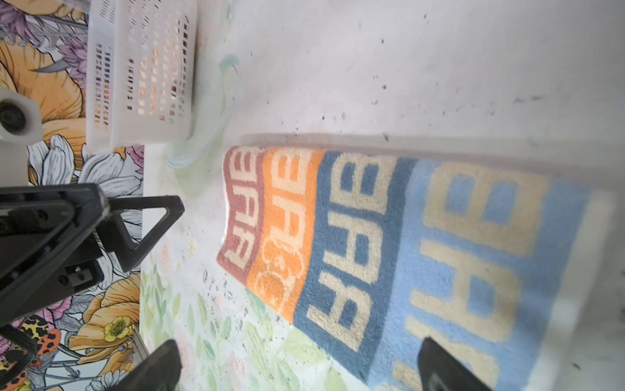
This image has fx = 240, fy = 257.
Please determine whether point (470, 97) is closer to the camera than point (211, 116). (Y/N)

Y

Please determine whether point (295, 214) is closer to the camera than point (369, 362). (Y/N)

N

Please determine whether point (455, 288) is closer to the camera than point (353, 60). (Y/N)

Y

Find the distance between point (454, 234) and the camera. Give it in inches. Leave out the unit.

4.7

How far off is point (353, 60) from point (211, 116)? Give it in inches. Leave out the unit.

8.9

Can you measure point (295, 214) to point (454, 234)? Give it in inches. Leave out the unit.

4.2

Find the real distance, not the image one, between point (470, 97) and point (369, 362). Give it in inches. Leave out the unit.

5.8

